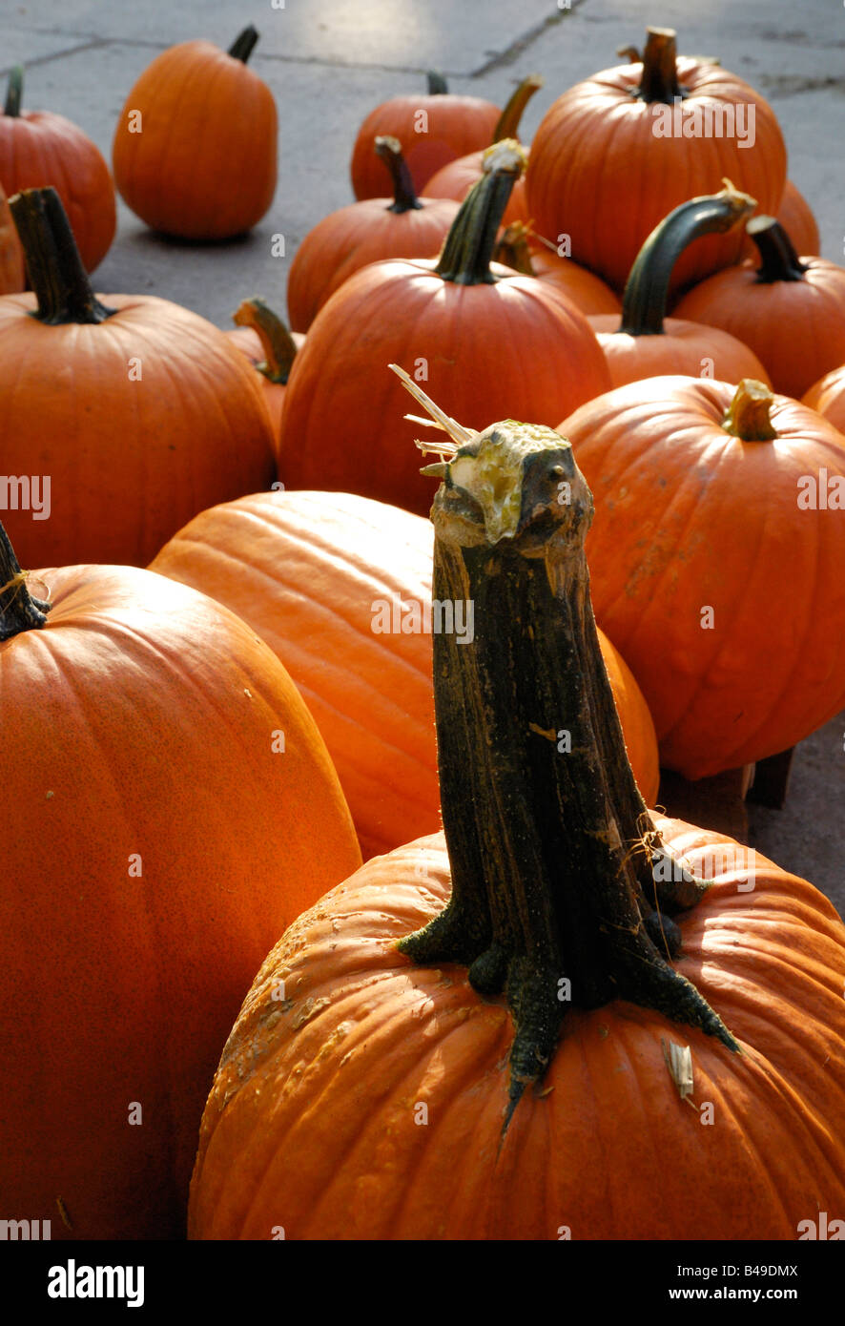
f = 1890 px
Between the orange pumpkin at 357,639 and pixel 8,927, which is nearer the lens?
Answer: pixel 8,927
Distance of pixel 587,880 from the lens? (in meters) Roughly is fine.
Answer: approx. 0.65 m
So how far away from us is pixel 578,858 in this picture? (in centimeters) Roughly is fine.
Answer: approx. 65 cm
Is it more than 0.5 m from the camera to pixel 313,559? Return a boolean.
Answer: true
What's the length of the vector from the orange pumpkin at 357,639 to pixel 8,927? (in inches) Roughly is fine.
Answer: approx. 10 in
